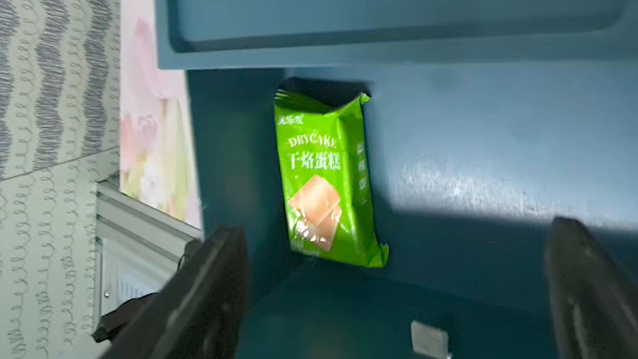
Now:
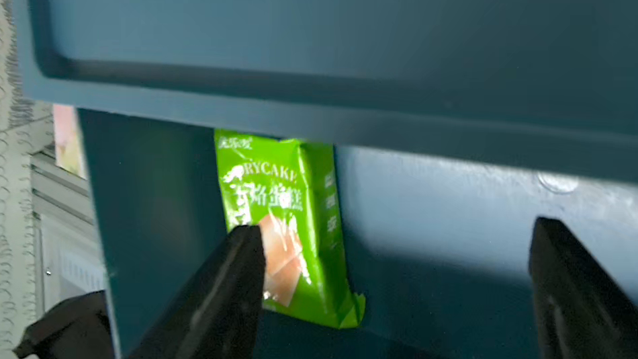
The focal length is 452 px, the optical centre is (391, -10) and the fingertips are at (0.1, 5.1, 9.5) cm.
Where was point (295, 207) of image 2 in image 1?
[334, 167]
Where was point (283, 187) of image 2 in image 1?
[326, 152]
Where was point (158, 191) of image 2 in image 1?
[234, 154]
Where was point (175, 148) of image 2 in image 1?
[247, 126]
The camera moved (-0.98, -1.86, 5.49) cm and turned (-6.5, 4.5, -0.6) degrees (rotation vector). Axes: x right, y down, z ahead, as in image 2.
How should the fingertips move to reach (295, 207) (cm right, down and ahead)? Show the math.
Same point in image 1: (334, 167)
Lens distortion: small
With the camera's turn undone = (334, 167) rotated by (6.5, -4.5, 0.6) degrees = (299, 111)
Shift in y = 111 - 207 = -96 px
Pixels from centre = 111 - (-10) = 121 px
Depth = (focal length * move down - pixels from centre * move ahead) / shift = (452 * (-1.86) - 121 * 5.49) / (-96) = (-840.72 - 664.29) / (-96) = -1505.01 / (-96) = 15.7 cm
Right of the camera ~ -3.3 cm
Down from the camera ~ 7.0 cm
From the fingertips = (right, down, depth) - fingertips = (-3.3, 7.0, 15.7) - (0.1, 5.1, 9.5) = (-3.4, 1.9, 6.2) cm
Is that point where the fingertips would close? no
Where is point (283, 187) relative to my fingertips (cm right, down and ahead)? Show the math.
Same point in image 1: (326, 152)
Lens distortion: small
With the camera's turn undone = (326, 152) rotated by (6.5, -4.5, 0.6) degrees = (291, 97)
Shift in y = 97 - 187 = -90 px
Pixels from centre = 97 - (-10) = 107 px
Depth = (focal length * move down - pixels from centre * move ahead) / shift = (452 * (-1.86) - 107 * 5.49) / (-90) = (-840.72 - 587.43) / (-90) = -1428.15 / (-90) = 15.9 cm
Right of the camera ~ -3.8 cm
Down from the camera ~ 6.4 cm
From the fingertips = (right, down, depth) - fingertips = (-3.8, 6.4, 15.9) - (0.1, 5.1, 9.5) = (-3.9, 1.3, 6.4) cm
Is that point where the fingertips would close? no
